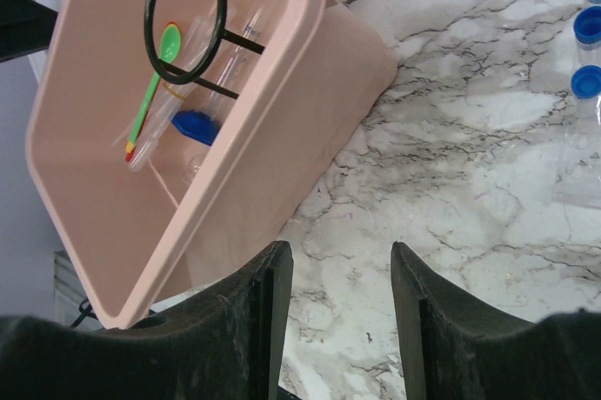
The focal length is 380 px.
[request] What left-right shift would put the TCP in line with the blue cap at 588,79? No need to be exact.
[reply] Right by 11 cm
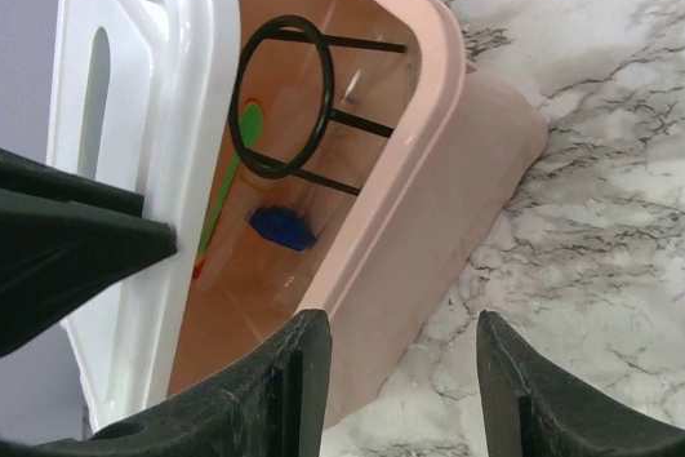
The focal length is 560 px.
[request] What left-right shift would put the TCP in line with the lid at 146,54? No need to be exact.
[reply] Left by 10 cm
